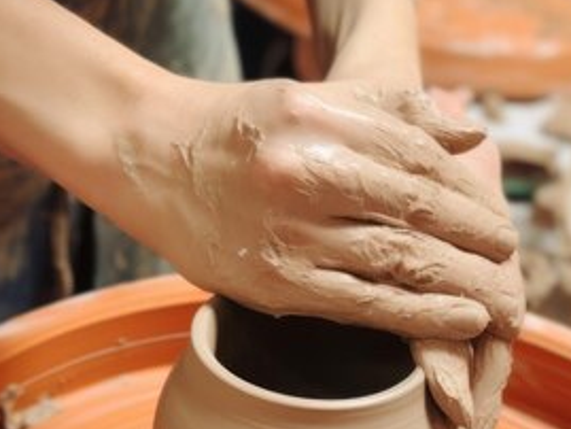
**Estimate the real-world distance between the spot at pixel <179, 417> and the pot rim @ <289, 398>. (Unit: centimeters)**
5.4 cm.

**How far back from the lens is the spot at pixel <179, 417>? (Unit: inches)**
37.5 in.

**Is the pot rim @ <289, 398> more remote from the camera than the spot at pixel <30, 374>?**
No.

